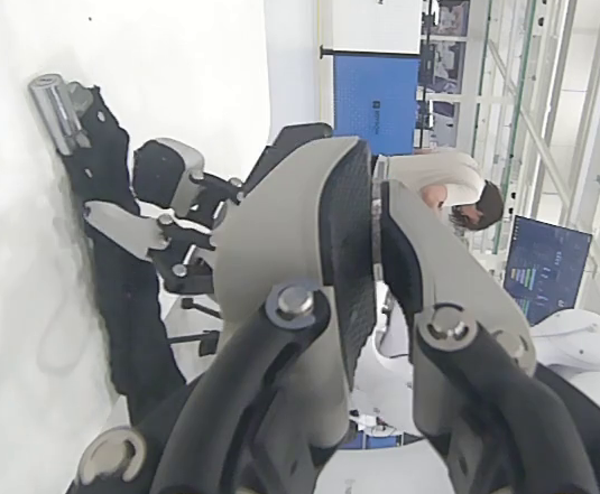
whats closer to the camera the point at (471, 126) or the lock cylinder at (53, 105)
The lock cylinder at (53, 105) is closest.
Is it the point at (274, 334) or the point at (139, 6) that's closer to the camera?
That's the point at (274, 334).
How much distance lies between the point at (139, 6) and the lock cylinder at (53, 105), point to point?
I get 15 centimeters.
